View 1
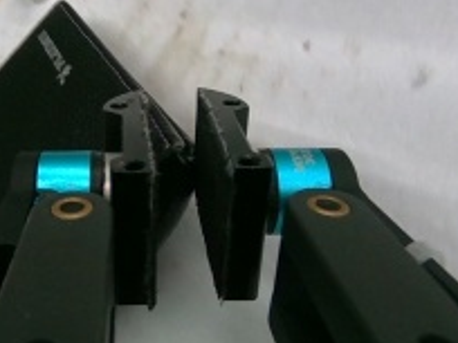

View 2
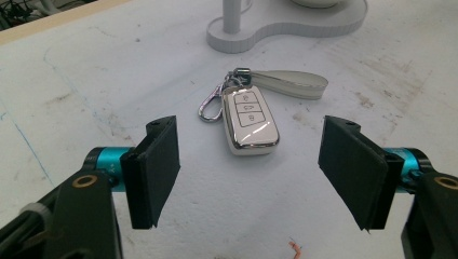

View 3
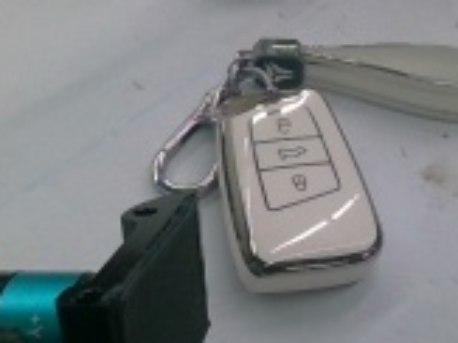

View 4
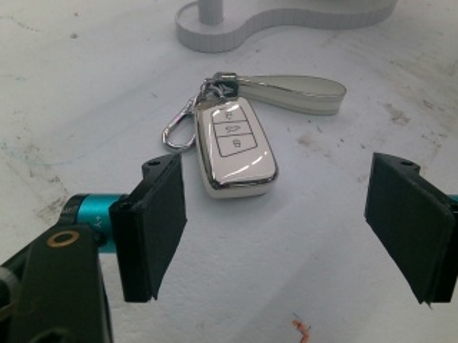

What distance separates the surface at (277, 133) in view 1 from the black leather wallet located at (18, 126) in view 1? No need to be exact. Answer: 8 centimetres
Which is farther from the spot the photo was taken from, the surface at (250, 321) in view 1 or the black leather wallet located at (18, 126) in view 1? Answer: The black leather wallet located at (18, 126) in view 1
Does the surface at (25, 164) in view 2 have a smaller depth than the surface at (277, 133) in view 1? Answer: No
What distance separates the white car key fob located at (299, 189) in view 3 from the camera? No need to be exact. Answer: 17 centimetres
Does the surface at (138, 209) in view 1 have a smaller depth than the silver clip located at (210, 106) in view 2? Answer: Yes
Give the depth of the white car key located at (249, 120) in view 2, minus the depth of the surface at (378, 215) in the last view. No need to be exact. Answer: 8 centimetres
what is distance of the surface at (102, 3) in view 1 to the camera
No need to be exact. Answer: 19 centimetres
